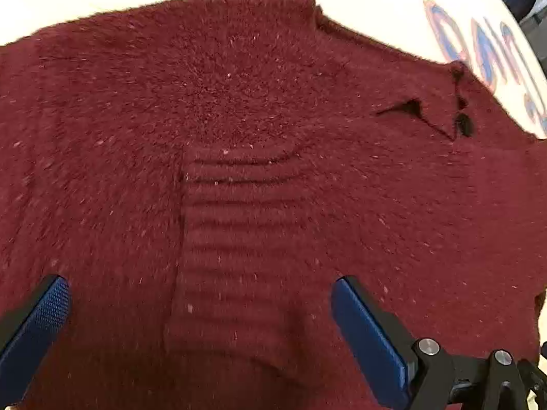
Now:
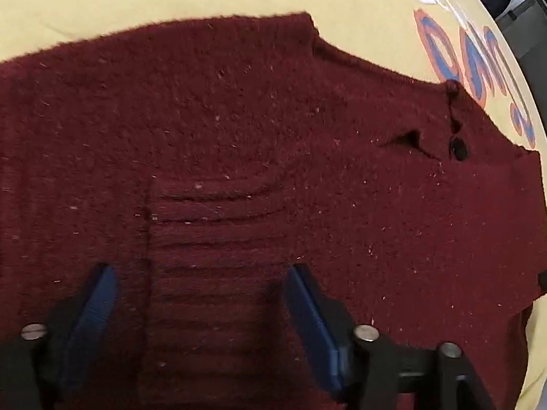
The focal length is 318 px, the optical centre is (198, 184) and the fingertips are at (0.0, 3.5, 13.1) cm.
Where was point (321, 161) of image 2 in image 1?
[334, 136]
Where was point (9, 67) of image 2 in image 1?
[52, 30]
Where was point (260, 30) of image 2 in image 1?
[267, 5]
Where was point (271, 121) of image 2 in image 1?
[277, 80]
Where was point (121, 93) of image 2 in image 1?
[147, 53]
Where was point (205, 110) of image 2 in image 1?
[218, 68]
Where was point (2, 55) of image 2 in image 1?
[46, 23]
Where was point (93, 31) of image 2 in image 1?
[124, 4]
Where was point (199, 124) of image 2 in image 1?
[213, 79]
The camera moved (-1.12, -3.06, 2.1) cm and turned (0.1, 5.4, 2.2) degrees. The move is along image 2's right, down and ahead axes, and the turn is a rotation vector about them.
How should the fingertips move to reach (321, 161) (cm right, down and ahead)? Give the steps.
In image 1: (334, 136)
Lens distortion: too large to triangulate
Estimated depth ≈ 16.5 cm
Right of the camera ≈ 6.7 cm
Down from the camera ≈ -1.2 cm
From the fingertips = (right, down, depth) − fingertips = (6.7, -1.2, 16.5) − (0.0, 3.5, 13.1) = (6.7, -4.7, 3.4) cm
Is that point where the fingertips would close? no
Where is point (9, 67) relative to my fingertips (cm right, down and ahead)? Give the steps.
In image 1: (52, 30)
Lens distortion: too large to triangulate
Estimated depth ≈ 14.1 cm
Right of the camera ≈ -10.3 cm
Down from the camera ≈ -6.3 cm
From the fingertips = (right, down, depth) − fingertips = (-10.3, -6.3, 14.1) − (0.0, 3.5, 13.1) = (-10.3, -9.8, 1.0) cm
Is that point where the fingertips would close? no
